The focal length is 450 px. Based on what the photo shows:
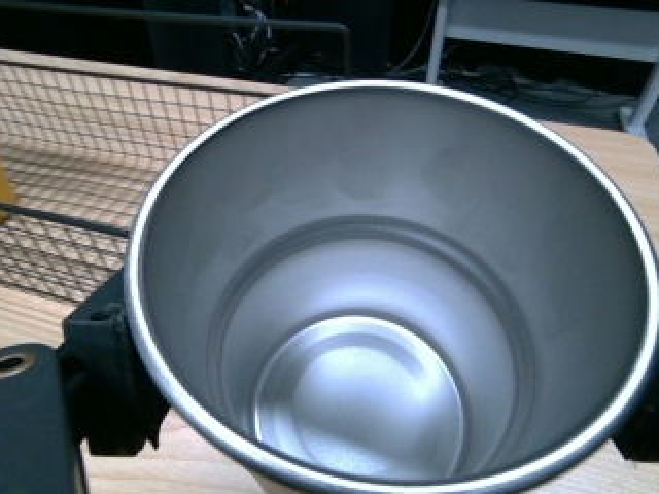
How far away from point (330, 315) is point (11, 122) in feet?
1.45

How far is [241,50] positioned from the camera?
162.0 centimetres

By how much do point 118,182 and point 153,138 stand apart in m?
0.06

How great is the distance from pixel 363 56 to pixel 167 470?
1.67 m

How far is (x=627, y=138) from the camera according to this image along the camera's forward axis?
0.38 m

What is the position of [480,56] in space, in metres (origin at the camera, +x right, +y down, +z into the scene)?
(0.660, -0.831, 1.942)

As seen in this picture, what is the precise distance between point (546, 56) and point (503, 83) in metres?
0.21

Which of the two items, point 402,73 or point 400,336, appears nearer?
point 400,336

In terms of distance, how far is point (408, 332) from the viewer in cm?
12.6

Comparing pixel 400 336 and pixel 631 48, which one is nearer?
pixel 400 336

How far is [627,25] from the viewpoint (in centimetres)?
137.2

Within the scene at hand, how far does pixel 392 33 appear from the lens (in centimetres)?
185.4

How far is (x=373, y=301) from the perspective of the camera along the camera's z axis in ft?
0.41

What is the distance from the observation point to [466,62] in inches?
77.55

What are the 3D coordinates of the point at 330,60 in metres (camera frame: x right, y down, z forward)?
(0.005, -0.809, 1.937)

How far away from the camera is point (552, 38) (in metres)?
1.46

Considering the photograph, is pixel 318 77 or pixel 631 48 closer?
pixel 631 48
